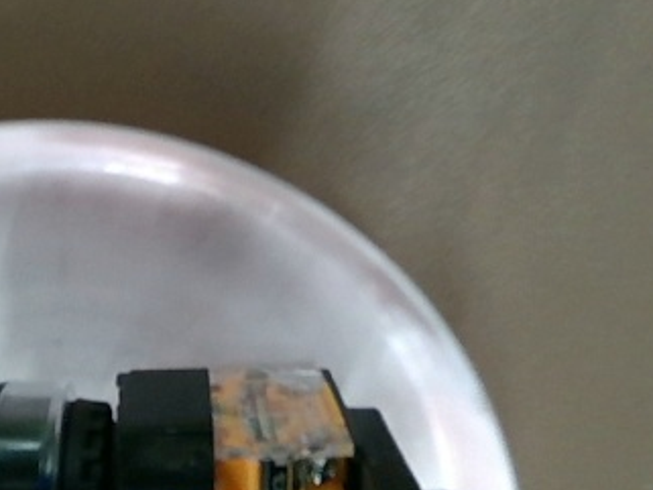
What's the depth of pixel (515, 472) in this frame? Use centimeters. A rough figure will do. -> around 19 cm
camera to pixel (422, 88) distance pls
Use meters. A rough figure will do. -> around 0.16 m
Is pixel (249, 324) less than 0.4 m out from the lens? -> yes
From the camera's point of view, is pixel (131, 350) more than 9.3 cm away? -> yes
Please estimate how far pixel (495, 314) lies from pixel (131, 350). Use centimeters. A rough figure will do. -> around 8 cm
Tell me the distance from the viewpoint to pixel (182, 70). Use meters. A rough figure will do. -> around 0.16 m
